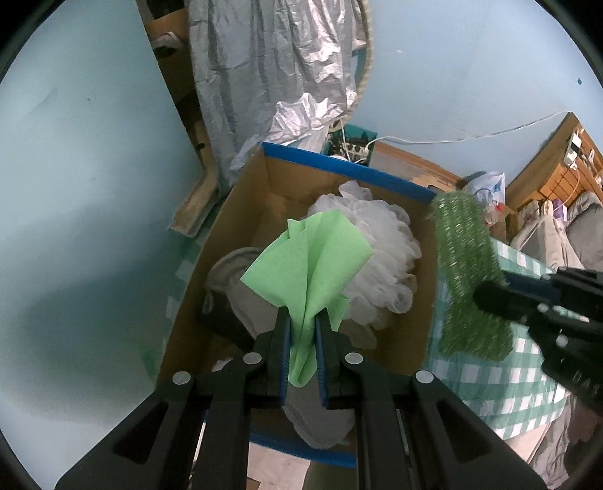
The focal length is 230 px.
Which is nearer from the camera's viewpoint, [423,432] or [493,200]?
[423,432]

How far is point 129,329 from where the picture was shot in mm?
248

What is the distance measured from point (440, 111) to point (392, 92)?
272mm

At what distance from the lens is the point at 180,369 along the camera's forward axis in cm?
20.1

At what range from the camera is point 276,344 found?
0.09 metres

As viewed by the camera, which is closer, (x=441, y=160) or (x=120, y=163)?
(x=120, y=163)

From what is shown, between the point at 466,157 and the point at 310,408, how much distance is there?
4.869 feet

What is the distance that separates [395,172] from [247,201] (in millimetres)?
1238

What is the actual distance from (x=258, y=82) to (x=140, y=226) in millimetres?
275

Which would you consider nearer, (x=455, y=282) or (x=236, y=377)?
(x=236, y=377)

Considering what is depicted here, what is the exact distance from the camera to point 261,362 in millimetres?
76

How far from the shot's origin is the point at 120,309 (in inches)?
9.10

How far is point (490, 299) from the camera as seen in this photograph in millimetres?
101

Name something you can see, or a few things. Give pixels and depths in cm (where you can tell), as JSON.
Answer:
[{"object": "open cardboard box", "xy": [248, 210], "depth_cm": 28.7}, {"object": "light green cloth", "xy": [307, 264], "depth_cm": 11.9}, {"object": "white mesh bath pouf", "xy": [380, 245]}]

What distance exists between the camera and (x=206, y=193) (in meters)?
0.32

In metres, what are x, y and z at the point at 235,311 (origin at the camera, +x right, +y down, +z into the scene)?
(-0.059, 0.053, 0.202)

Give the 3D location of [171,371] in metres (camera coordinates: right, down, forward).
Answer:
(-0.128, 0.118, 0.183)

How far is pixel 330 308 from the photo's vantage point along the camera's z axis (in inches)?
4.71
